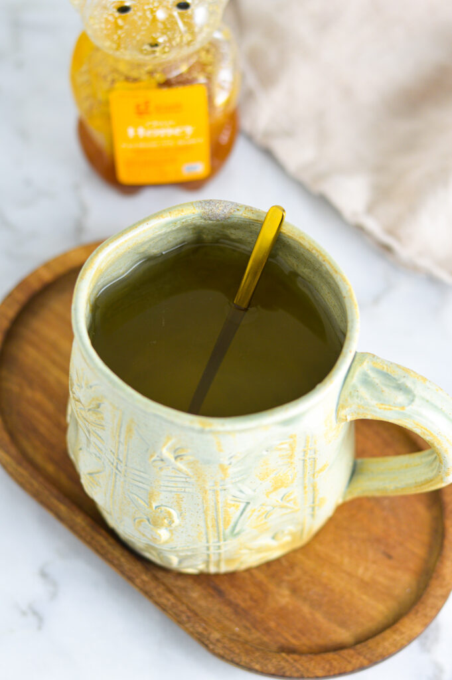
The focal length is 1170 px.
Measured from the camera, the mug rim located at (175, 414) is 34.1 cm away.
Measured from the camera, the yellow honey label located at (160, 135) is 51.8 cm away.
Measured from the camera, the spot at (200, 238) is 40.1 cm away.
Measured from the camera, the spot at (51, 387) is 46.6 cm away.
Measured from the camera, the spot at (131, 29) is 48.3 cm away.
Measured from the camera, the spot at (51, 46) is 61.8 cm away.
